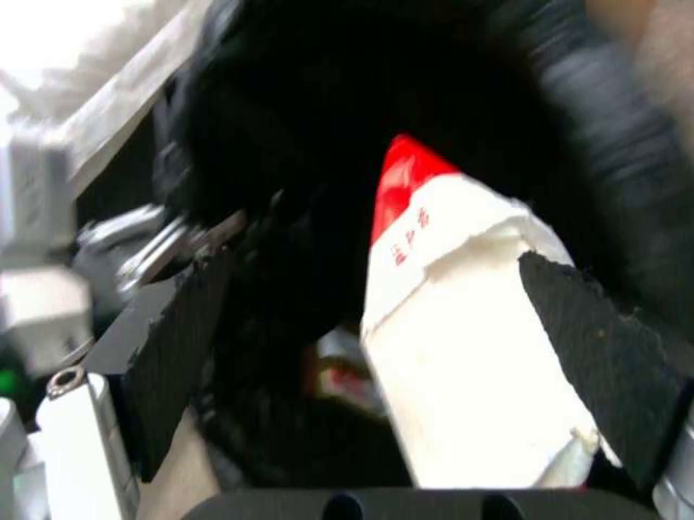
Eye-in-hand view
Given the point at <207, 129> and the point at <82, 157>, the farther one from the lens is the point at <82, 157>.
Given the point at <53, 84> and the point at <117, 162>, the farther one from the lens is the point at <117, 162>.
Given the point at <201, 241> and the point at <93, 66>, the farther one from the lens is the point at <93, 66>.
In camera coordinates, the point at <224, 61> has a depth of 8.4 inches.
